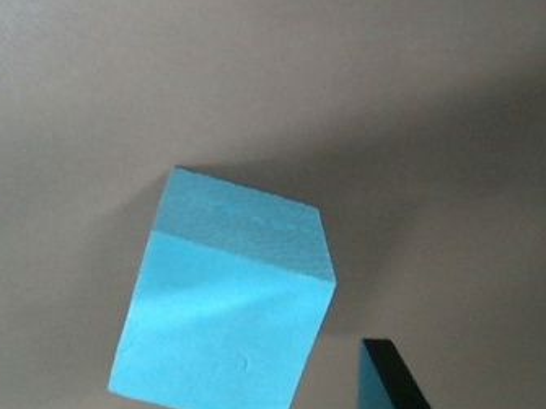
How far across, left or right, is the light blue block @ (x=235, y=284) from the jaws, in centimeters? 1.7 right
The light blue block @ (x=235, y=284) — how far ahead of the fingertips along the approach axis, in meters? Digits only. 0.030
